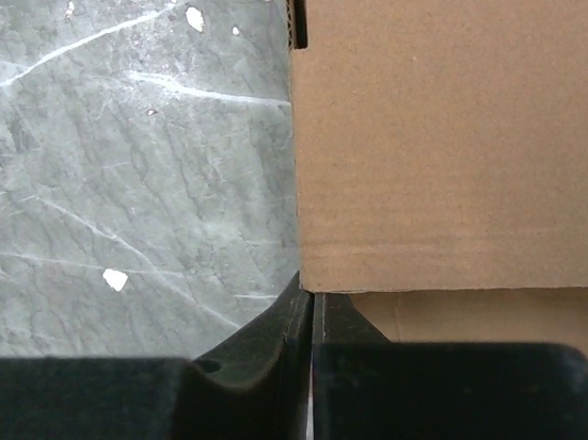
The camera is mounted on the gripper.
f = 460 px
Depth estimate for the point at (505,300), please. 178 mm.
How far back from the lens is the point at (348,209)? 113 mm.
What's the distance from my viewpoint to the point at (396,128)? 108 mm.
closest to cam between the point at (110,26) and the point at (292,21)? The point at (292,21).
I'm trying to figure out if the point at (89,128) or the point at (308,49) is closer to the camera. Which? The point at (308,49).
